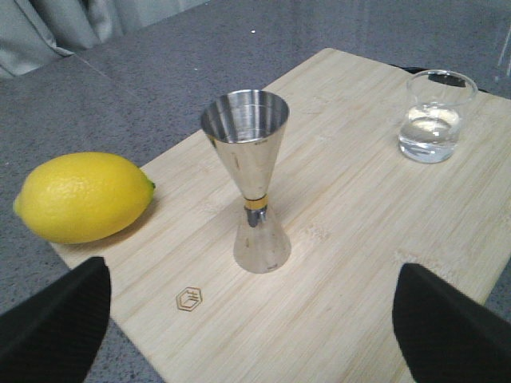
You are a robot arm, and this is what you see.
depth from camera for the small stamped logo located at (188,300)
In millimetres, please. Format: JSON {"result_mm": 257}
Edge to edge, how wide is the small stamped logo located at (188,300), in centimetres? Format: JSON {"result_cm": 1.7}
